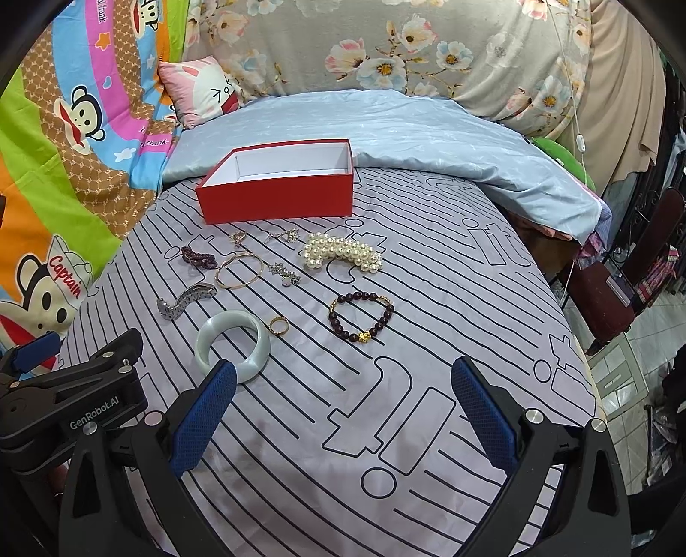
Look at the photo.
- Tell me how far into the scene the striped grey bedsheet seen at (429, 265) sits, measured from the camera. [mm] Answer in a sentence.
- The striped grey bedsheet seen at (429, 265) is at a depth of 300 mm.
- How much distance separates the camera from the surface at (145, 166) (mm)? Answer in a sentence.
- The camera is separated from the surface at (145, 166) by 461 mm.
- Give the pixel coordinates of the box.
- (278, 201)
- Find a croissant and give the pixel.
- I don't see the croissant anywhere in the frame.
